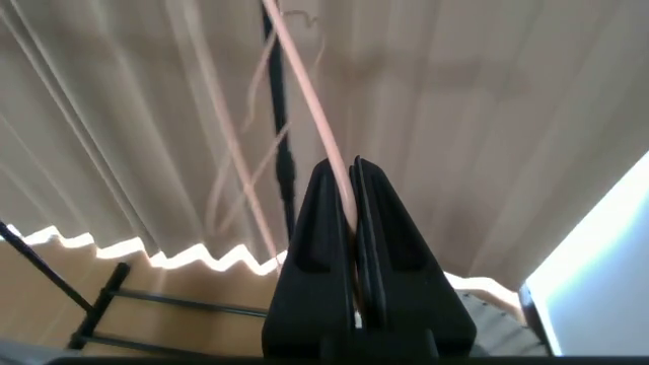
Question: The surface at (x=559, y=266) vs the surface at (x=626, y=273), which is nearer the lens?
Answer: the surface at (x=626, y=273)

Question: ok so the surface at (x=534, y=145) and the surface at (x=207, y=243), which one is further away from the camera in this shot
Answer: the surface at (x=207, y=243)

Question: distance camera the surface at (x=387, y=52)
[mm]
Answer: 667 mm

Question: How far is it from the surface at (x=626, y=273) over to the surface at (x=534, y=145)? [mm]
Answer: 355 mm

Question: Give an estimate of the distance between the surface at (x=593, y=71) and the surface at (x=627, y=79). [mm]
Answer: 78 mm

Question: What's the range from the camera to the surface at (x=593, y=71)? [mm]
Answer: 689 mm

